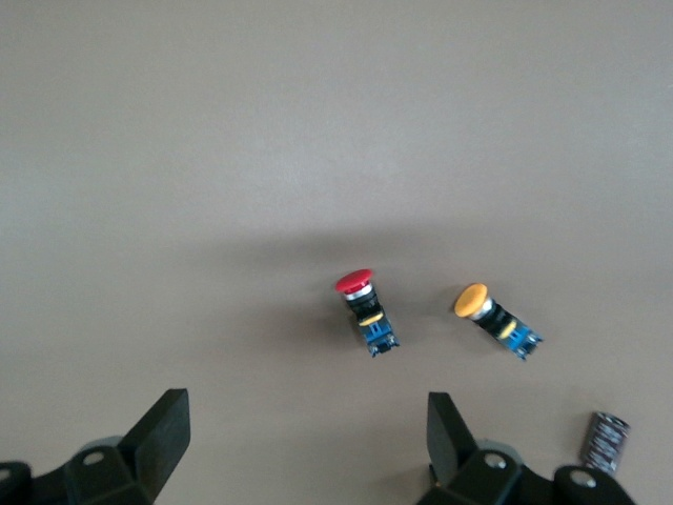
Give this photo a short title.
Push Buttons Below a Robot Gripper
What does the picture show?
Two push-button switches, one red and one yellow, and a small dark cylinder lie on a plain grey surface, with black gripper fingers at the bottom edge.
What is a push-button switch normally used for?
It is pressed to open or close an electrical circuit, such as to start or stop a machine.
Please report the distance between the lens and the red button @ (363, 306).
386 mm
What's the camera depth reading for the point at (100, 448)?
110 mm
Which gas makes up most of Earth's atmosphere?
Nitrogen
